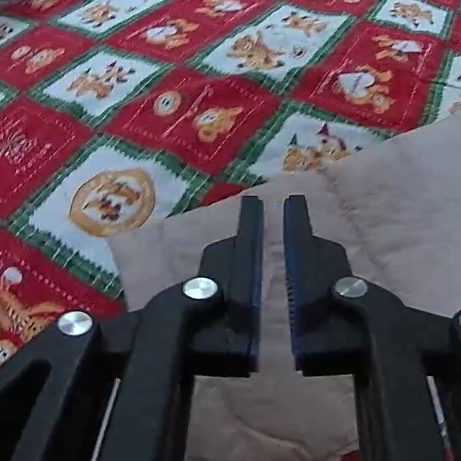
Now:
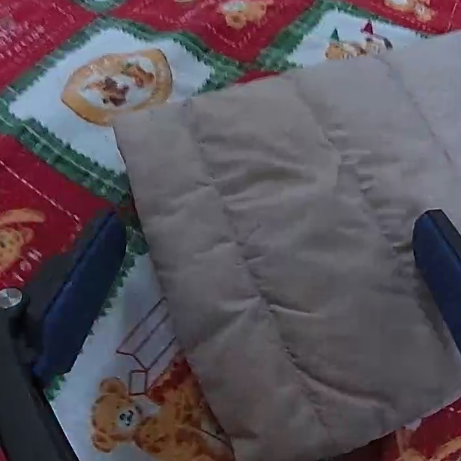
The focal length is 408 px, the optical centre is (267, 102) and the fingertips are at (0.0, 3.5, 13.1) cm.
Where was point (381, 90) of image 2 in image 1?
[318, 204]
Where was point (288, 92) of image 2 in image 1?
[240, 212]
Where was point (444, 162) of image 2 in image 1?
[369, 265]
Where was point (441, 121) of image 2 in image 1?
[373, 225]
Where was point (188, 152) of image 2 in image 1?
[163, 266]
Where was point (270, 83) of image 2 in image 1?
[226, 205]
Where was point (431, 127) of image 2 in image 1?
[362, 233]
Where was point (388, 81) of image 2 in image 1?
[326, 195]
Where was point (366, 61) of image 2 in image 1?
[309, 177]
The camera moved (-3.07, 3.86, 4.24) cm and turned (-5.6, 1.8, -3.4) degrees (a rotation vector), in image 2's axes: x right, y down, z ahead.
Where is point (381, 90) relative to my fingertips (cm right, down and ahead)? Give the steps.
Same point in image 1: (318, 204)
Lens distortion: small
With the camera's turn undone = (318, 204) rotated by (5.6, -1.8, 3.4) degrees = (299, 165)
Shift in x = 299 - 381 = -82 px
Pixels from centre = 299 - 267 = 32 px
Depth = (focal length * move right - pixels from centre * move ahead) / shift = (408 * (-3.07) - 32 * 4.24) / (-82) = (-1252.56 - 135.68) / (-82) = -1388.24 / (-82) = 16.9 cm
Right of the camera = (x - centre x) * depth / focal length = (381 - 267) * 16.9 / 408 = 4.7 cm
Down from the camera = (y - centre y) * depth / focal length = (90 - 102) * 16.9 / 408 = -0.5 cm
Offset = (right, down, depth) - fingertips = (4.7, -0.5, 16.9) - (0.0, 3.5, 13.1) = (4.7, -4.0, 3.8) cm
Between the fingers? no
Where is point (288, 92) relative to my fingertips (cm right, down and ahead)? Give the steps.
Same point in image 1: (240, 212)
Lens distortion: small
With the camera's turn undone = (240, 212) rotated by (5.6, -1.8, 3.4) degrees = (223, 168)
Shift in y = 168 - 92 = 76 px
Pixels from centre = 168 - 102 = 66 px
Depth = (focal length * move down - pixels from centre * move ahead) / shift = (408 * 3.86 - 66 * 4.24) / 76 = (1574.88 - 279.84) / 76 = 1295.04 / 76 = 17.0 cm
Right of the camera = (x - centre x) * depth / focal length = (288 - 267) * 17.0 / 408 = 0.9 cm
Down from the camera = (y - centre y) * depth / focal length = (92 - 102) * 17.0 / 408 = -0.4 cm
Offset = (right, down, depth) - fingertips = (0.9, -0.4, 17.0) - (0.0, 3.5, 13.1) = (0.9, -3.9, 3.9) cm
Between the fingers? no
